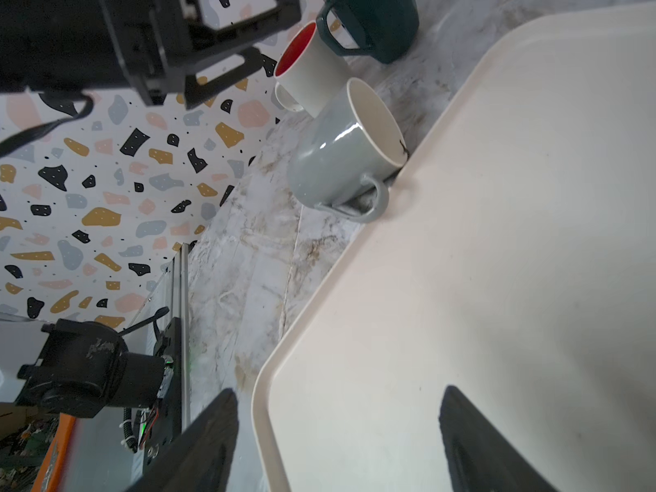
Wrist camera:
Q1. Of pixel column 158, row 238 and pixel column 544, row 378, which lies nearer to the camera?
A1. Pixel column 544, row 378, it seems.

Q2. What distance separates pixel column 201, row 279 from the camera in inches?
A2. I'd estimate 19.5 inches.

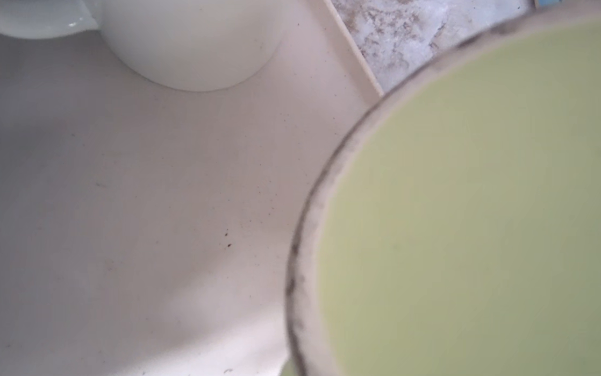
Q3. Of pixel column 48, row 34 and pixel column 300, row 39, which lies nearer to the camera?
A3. Pixel column 48, row 34, it seems.

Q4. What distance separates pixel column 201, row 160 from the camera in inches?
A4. I'd estimate 5.8 inches.

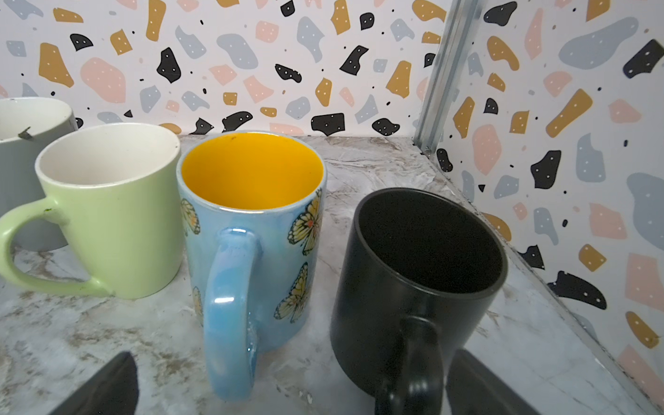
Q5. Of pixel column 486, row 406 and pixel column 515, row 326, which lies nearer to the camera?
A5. Pixel column 486, row 406, it seems.

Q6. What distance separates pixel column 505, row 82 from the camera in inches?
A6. I'd estimate 16.4 inches.

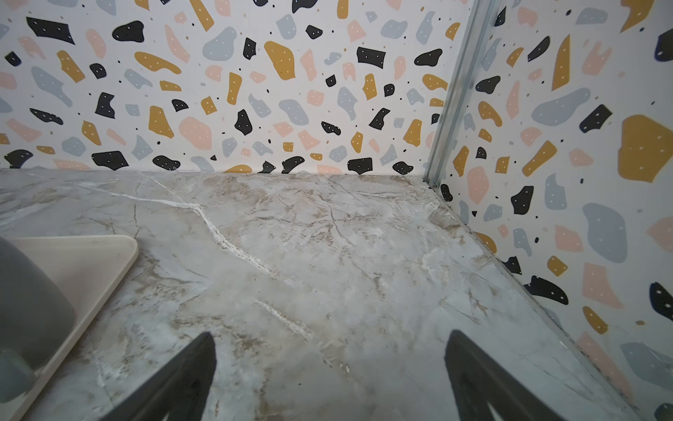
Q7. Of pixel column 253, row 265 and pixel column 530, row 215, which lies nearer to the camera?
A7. Pixel column 253, row 265, it seems.

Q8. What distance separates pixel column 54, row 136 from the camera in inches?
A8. I'd estimate 16.7 inches.

